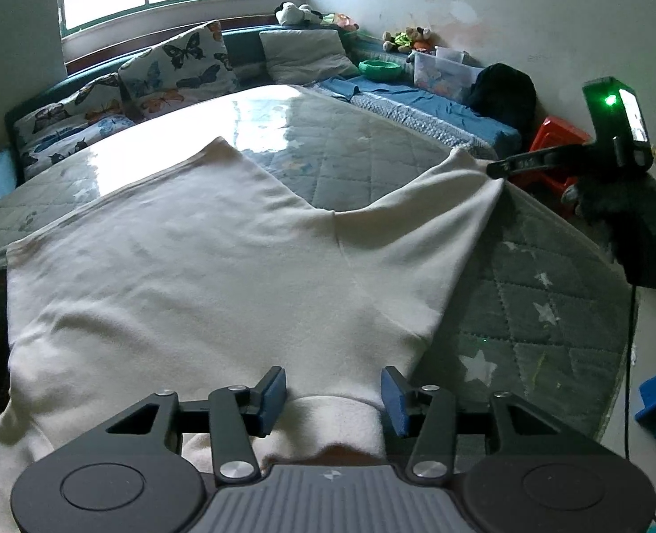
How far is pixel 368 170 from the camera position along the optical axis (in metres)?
0.339

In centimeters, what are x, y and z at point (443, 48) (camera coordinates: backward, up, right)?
(-154.2, 129.3, 66.3)

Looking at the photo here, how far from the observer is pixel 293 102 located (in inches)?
19.85

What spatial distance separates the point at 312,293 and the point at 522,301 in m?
0.161

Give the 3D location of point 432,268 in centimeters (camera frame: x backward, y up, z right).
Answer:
(-22.8, -0.1, 7.4)

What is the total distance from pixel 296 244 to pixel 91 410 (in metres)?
0.178

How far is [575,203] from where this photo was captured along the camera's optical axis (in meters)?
0.247

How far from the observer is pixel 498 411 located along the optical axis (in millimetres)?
79

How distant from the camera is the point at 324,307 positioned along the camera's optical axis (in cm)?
20.2

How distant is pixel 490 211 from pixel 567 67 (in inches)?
71.12

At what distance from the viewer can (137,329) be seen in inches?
7.20

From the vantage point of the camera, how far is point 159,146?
0.384 meters

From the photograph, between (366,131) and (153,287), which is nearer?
(153,287)

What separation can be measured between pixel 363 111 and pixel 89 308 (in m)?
0.461

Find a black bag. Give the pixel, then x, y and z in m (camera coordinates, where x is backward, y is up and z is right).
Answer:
(503,93), at (-1.405, 0.944, 0.923)

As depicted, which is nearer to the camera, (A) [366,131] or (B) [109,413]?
(B) [109,413]

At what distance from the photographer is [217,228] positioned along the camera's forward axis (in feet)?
0.838

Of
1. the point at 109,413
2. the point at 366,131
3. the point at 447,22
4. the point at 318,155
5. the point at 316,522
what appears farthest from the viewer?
the point at 447,22

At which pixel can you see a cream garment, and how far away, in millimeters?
(199, 271), 221 millimeters
